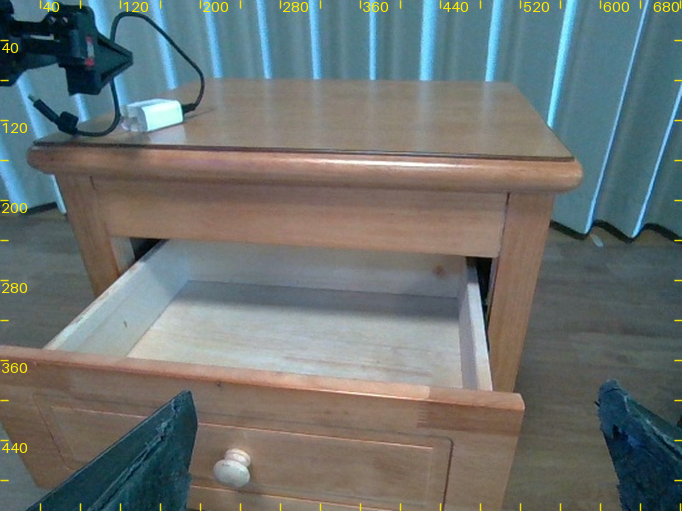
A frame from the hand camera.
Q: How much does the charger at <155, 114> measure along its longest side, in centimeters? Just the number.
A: 6
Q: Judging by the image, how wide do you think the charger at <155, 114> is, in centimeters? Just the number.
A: 3
